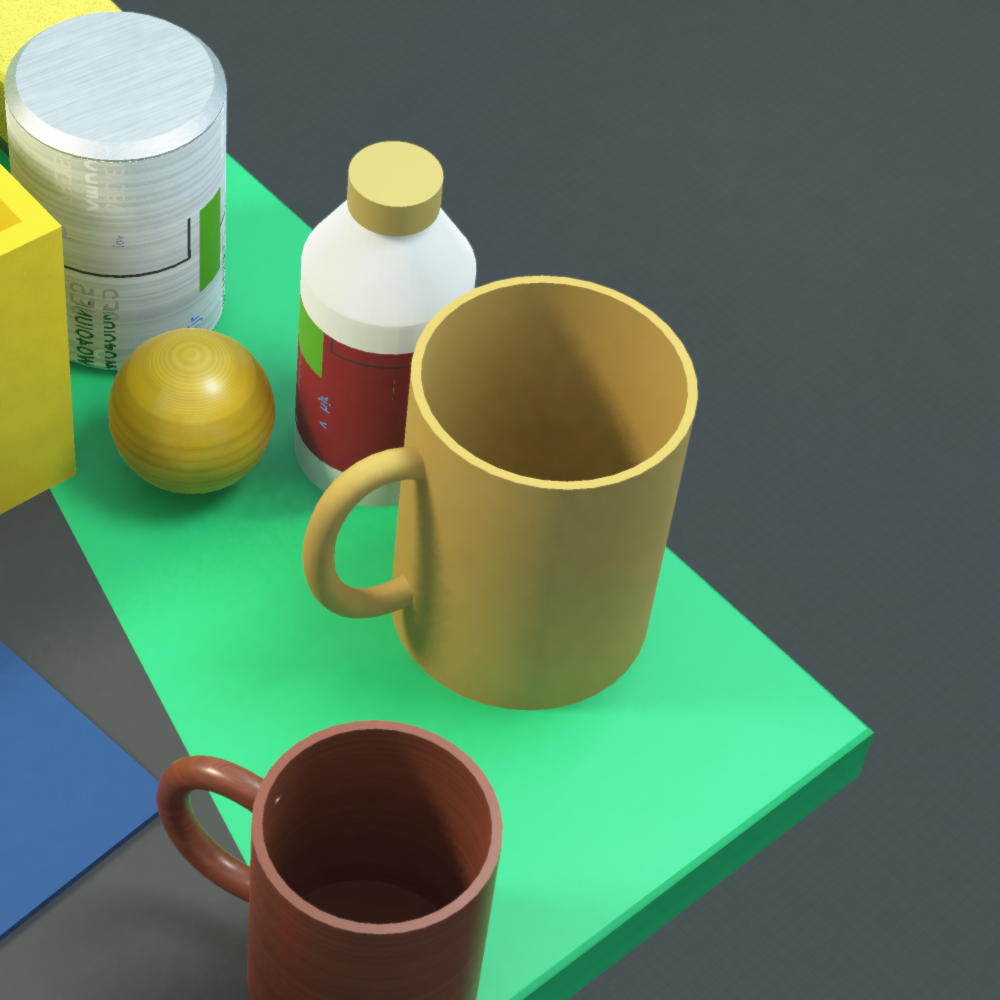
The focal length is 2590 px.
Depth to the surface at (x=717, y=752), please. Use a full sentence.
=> In this image, the depth of the surface at (x=717, y=752) is roughly 0.846m.
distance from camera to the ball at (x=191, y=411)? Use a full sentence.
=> Looking through the camera, the ball at (x=191, y=411) is about 0.855m away.
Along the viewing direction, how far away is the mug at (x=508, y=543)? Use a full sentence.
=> By my estimate, the mug at (x=508, y=543) is 0.785m from the camera.
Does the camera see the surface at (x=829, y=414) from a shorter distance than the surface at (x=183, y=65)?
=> No
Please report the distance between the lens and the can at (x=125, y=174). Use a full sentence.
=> The estimated depth of the can at (x=125, y=174) from the camera is 0.852m.
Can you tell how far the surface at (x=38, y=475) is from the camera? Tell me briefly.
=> The depth of the surface at (x=38, y=475) is 0.883m.
